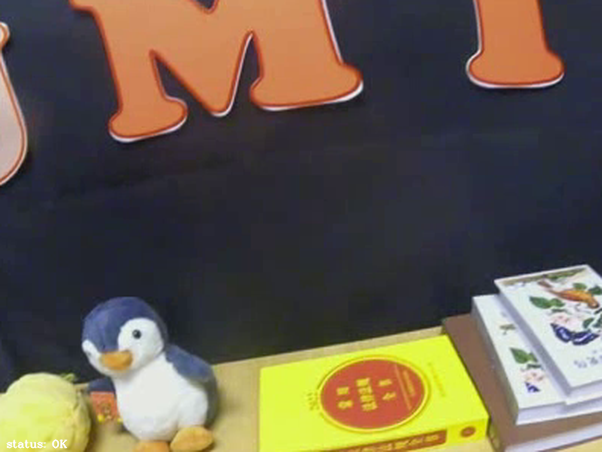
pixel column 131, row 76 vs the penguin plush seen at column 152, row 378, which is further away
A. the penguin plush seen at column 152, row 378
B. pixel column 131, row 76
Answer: B.
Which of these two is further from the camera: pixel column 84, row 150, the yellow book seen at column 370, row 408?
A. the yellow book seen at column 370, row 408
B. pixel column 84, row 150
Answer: B.
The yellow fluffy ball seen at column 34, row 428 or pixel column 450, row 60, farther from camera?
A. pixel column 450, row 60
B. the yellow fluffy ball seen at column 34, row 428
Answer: A.
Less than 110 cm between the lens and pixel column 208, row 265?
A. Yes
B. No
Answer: A.
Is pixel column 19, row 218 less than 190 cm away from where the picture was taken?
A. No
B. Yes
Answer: B.
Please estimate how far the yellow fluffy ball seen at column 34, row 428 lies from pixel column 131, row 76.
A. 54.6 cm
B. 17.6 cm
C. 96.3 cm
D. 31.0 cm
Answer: A.
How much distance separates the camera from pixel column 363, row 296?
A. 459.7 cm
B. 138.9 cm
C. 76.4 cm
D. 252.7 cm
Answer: C.
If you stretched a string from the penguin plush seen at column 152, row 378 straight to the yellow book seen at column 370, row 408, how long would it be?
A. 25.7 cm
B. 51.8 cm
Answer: A.
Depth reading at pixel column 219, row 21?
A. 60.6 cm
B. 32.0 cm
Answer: A.
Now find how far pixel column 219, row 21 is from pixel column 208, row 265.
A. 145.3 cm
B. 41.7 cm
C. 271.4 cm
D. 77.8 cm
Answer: B.
